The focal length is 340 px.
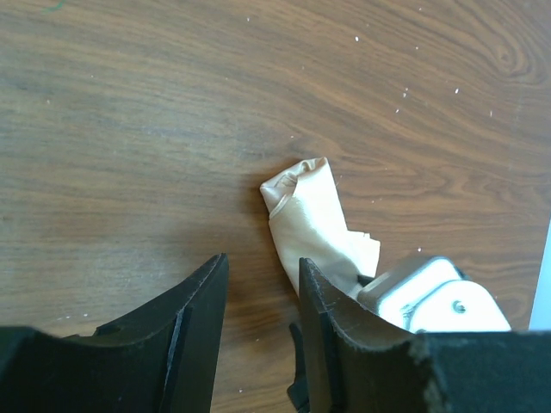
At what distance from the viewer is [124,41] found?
0.210 metres

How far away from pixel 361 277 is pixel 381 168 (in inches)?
4.71

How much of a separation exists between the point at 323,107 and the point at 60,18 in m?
0.197

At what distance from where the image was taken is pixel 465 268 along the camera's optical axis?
1.521 feet

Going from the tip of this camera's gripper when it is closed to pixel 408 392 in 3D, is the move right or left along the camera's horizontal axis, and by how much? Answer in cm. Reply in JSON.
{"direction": "right", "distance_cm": 2.2}

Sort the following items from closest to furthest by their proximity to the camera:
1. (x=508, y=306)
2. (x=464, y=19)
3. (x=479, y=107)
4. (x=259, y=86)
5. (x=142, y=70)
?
(x=142, y=70) < (x=259, y=86) < (x=464, y=19) < (x=479, y=107) < (x=508, y=306)

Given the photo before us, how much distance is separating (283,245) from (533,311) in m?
0.599

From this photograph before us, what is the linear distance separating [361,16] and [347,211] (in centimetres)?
18.1

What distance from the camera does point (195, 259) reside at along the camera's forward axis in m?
0.254

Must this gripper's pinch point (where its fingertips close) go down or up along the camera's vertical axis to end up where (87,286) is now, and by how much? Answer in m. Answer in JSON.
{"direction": "down", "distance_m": 0.026}

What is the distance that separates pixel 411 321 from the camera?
5.15 inches

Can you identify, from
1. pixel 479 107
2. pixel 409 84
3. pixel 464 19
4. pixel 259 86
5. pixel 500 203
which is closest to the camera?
pixel 259 86

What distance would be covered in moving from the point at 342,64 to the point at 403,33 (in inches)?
3.59

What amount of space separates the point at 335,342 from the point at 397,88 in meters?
0.335

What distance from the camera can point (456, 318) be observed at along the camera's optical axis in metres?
0.133

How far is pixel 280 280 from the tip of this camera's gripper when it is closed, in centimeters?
15.5

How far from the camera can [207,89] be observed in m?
0.242

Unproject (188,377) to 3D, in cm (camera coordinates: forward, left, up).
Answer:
(8.2, 2.3, -4.1)

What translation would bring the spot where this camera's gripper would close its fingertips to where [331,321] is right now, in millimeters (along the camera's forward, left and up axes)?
(-69, -20, -2)

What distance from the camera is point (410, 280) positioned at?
134 mm

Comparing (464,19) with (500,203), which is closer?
(464,19)

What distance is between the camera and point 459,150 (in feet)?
1.365

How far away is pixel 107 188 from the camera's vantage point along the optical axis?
0.708 feet

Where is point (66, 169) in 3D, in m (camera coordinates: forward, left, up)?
(0.203, 0.131, 0.024)

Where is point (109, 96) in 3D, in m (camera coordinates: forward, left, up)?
(0.210, 0.108, 0.071)

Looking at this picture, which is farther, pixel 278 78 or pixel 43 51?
pixel 278 78

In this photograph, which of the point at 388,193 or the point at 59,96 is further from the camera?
the point at 388,193
